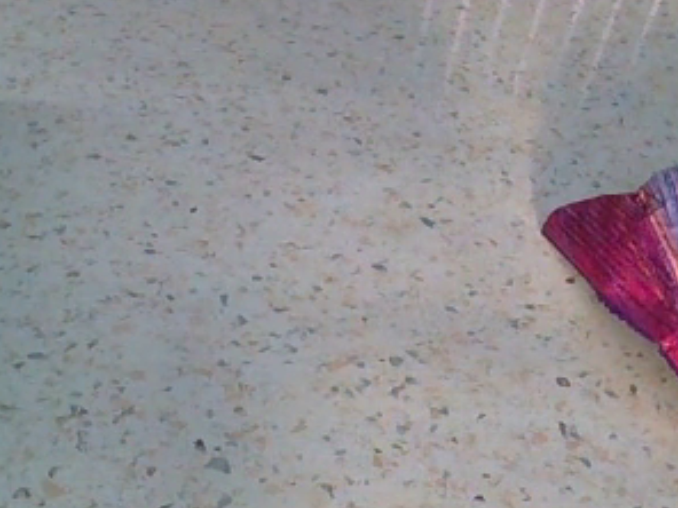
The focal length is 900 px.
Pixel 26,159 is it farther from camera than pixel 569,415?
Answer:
Yes.
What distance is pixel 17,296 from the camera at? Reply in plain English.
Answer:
I'd estimate 229 millimeters.
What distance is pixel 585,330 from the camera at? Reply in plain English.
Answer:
About 245 millimeters from the camera.
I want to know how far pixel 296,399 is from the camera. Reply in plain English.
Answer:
Its depth is about 215 millimeters.
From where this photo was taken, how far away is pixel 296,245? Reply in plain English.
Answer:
257 millimeters from the camera.
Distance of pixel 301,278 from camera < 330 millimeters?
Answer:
Yes.
